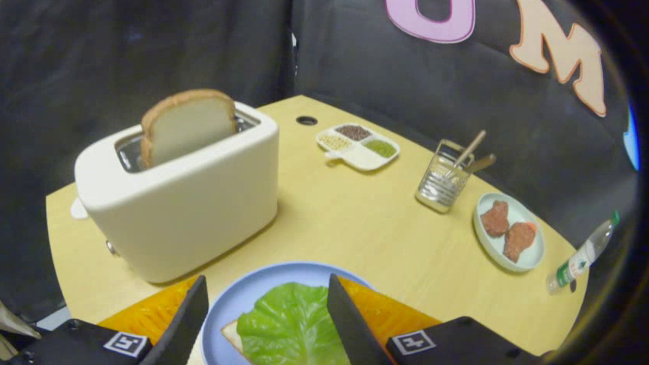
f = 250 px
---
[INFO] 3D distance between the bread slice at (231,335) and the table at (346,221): 25.1 centimeters
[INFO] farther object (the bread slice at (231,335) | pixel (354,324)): the bread slice at (231,335)
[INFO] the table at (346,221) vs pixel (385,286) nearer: pixel (385,286)
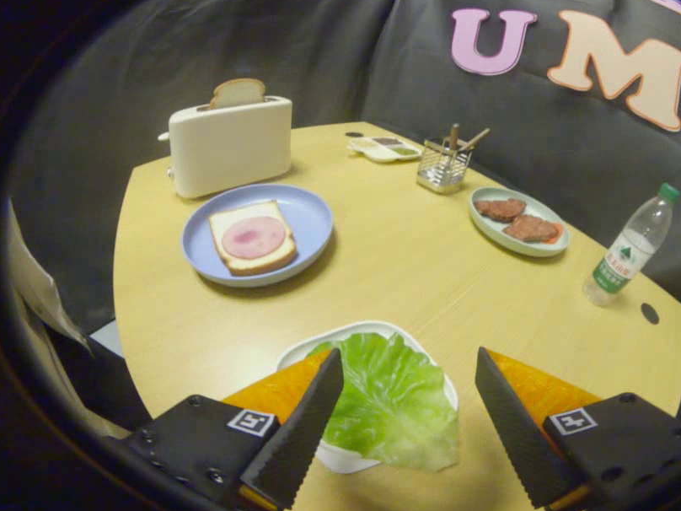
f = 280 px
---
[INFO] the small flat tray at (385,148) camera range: 64.5 centimeters
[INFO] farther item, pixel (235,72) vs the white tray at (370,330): pixel (235,72)
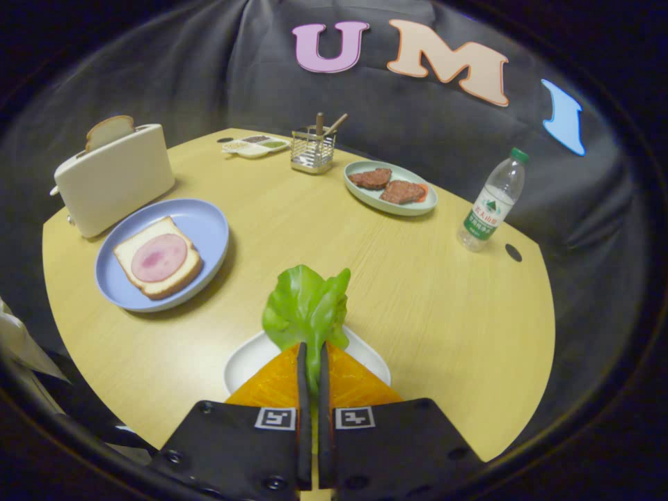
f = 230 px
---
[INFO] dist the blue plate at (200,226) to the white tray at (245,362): 22.9 centimeters
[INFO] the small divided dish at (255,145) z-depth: 54.8 centimeters
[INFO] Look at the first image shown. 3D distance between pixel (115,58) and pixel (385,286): 79.5 centimeters
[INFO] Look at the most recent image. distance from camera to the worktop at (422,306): 27.8 centimeters
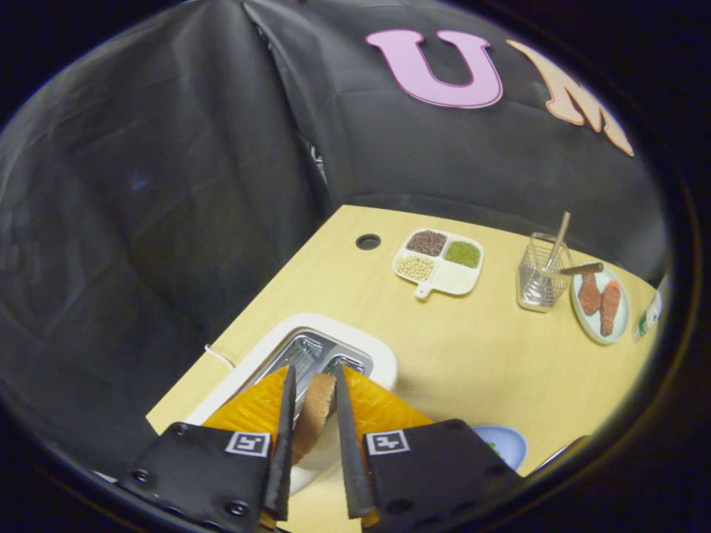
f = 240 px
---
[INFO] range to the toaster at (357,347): 16.8 centimeters
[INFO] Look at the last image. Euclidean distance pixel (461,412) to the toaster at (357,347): 21.9 centimeters
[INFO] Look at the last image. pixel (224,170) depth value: 50.8 centimeters
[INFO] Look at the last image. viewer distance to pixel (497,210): 58.1 centimeters
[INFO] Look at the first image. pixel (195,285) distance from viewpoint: 11.3 centimeters
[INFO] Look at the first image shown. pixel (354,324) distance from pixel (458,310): 29.1 centimeters
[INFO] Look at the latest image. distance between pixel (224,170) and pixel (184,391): 59.0 centimeters
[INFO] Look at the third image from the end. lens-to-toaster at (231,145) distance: 40.2 centimeters
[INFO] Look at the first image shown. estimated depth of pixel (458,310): 27.8 centimeters
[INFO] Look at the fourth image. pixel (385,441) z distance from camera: 6.0 centimeters
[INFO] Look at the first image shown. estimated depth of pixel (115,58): 39.3 centimeters
